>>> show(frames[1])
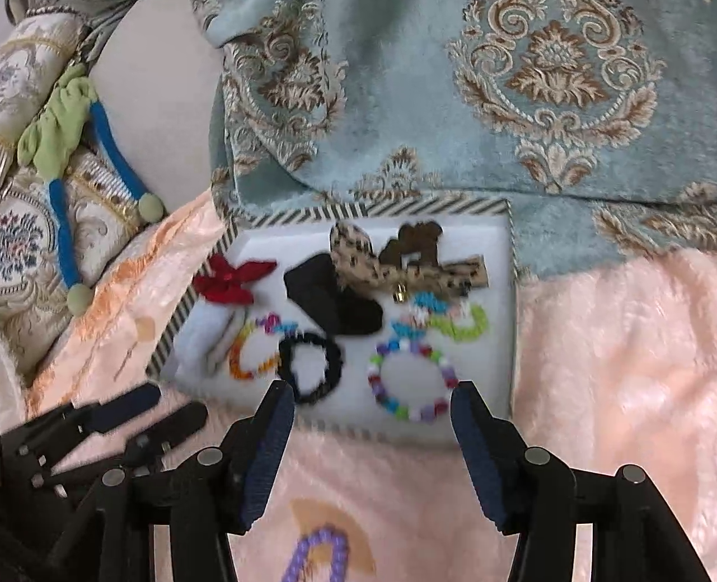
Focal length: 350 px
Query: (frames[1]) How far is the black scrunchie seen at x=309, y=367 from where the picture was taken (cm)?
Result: 28.3 centimeters
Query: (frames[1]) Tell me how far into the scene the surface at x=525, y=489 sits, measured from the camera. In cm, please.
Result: 6.4 centimeters
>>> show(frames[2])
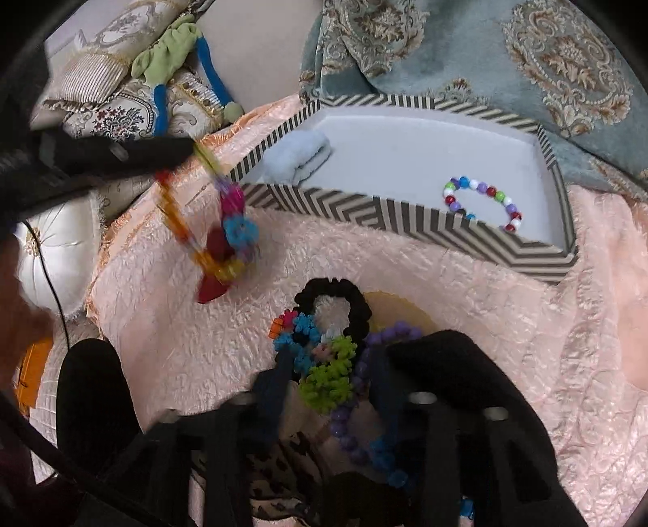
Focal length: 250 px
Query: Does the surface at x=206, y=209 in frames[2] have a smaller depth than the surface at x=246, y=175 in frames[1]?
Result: yep
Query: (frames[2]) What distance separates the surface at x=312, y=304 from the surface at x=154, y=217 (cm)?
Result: 36.4 centimeters
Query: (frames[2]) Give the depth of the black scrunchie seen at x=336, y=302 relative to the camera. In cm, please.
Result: 16.3 centimeters
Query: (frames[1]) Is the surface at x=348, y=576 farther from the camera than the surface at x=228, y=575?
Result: yep
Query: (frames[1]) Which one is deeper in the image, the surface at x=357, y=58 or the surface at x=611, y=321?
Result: the surface at x=357, y=58
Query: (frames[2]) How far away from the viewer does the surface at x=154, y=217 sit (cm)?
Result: 34.5 centimeters
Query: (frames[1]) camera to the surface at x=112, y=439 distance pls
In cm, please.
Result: 26.2 centimeters
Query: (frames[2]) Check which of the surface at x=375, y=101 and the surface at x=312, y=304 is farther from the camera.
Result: the surface at x=375, y=101
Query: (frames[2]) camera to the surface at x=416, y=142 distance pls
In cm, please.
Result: 24.2 centimeters
